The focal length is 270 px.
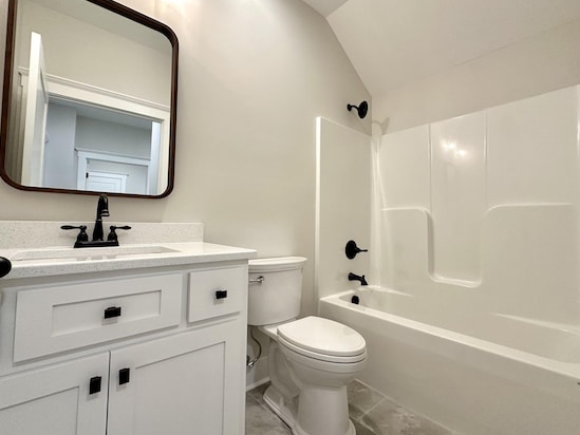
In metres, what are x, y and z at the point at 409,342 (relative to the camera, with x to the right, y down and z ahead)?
(0.64, 0.66, 1.44)

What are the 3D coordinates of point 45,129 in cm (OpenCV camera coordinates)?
(-96, -35, 107)

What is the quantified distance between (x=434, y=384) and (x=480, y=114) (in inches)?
67.4

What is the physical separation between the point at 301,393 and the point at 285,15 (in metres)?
2.31

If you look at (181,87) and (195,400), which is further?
(181,87)

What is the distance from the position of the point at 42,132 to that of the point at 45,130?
0.01 meters

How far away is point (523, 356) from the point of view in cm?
113

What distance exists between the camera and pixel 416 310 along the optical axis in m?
2.04

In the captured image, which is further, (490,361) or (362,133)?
(362,133)

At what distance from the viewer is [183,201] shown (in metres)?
1.37

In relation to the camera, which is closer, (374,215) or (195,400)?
(195,400)

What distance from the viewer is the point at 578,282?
1.43 metres

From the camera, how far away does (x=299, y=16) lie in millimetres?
1912

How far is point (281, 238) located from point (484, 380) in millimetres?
1242

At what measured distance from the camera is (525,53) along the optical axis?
1.65 metres

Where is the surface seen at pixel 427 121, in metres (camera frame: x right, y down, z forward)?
(1.09, -0.76, 2.09)

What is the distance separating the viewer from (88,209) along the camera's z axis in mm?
1131

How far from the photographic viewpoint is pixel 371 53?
7.01 ft

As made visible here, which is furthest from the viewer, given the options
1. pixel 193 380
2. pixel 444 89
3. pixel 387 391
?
pixel 444 89

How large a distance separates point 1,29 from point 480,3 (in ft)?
7.86

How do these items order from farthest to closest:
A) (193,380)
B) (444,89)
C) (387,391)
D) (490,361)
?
(444,89)
(387,391)
(490,361)
(193,380)

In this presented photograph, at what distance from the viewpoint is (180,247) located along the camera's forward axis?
116cm

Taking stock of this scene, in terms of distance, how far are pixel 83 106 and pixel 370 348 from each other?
1907mm
